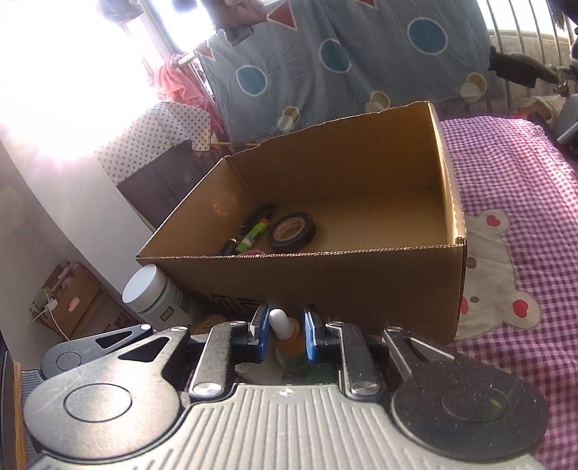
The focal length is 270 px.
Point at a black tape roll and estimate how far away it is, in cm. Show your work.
Position in the image: (293, 230)
Edge pixels: (270, 247), (312, 220)
Span in the image = sqrt((312 - 270)^2 + (247 - 220)^2) = 50 px
Real span: about 6.1 cm
Distance from the camera = focal length * real span / span in the image = 270 * 6.1 / 50 = 32.9 cm
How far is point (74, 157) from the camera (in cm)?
68.6
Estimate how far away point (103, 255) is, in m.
0.80
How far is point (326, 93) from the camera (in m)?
1.32
